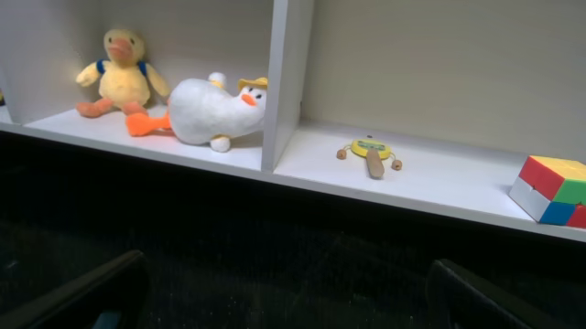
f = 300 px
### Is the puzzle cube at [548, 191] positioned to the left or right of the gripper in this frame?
To reach the puzzle cube at [548, 191], the hand has to go right.

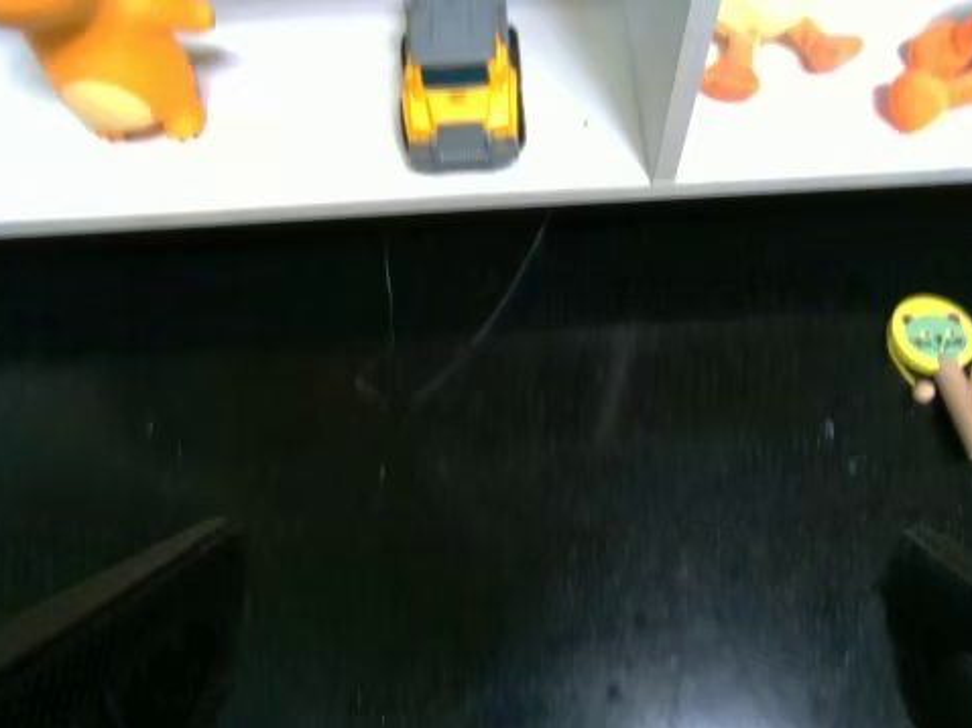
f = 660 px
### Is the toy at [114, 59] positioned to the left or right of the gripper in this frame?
To reach the toy at [114, 59], the hand has to go left.

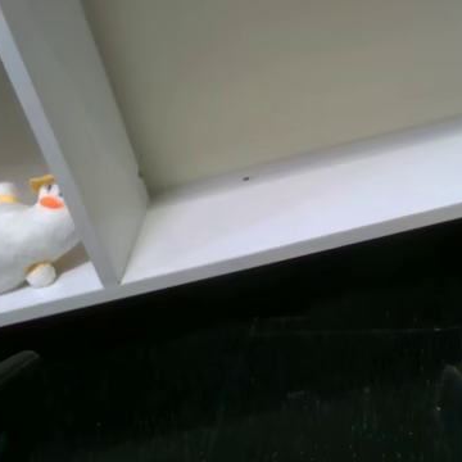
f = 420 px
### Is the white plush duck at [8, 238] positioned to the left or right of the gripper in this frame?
To reach the white plush duck at [8, 238], the hand has to go left.

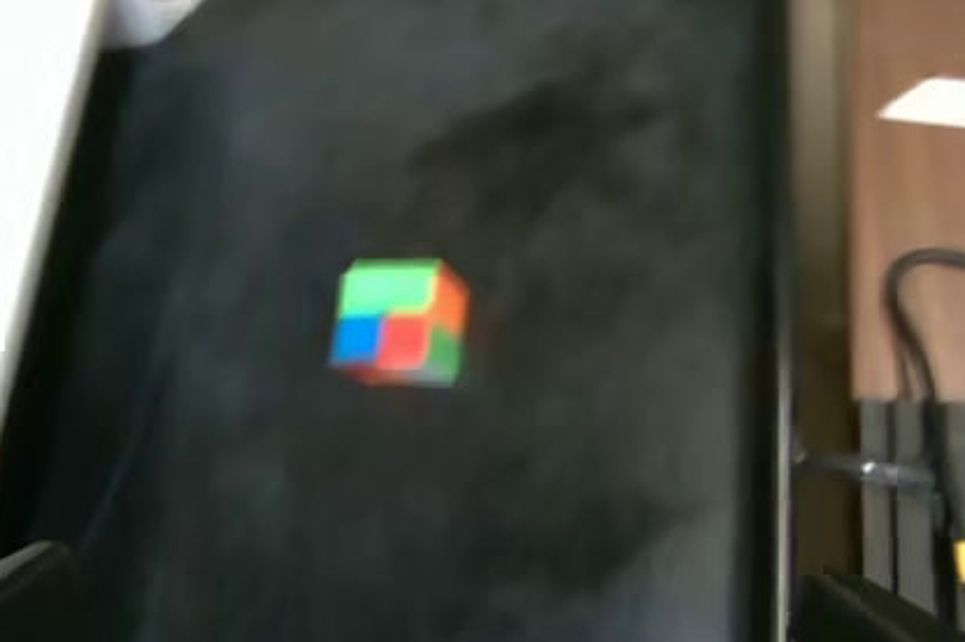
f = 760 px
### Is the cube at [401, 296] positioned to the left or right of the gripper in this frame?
To reach the cube at [401, 296], the hand has to go left.

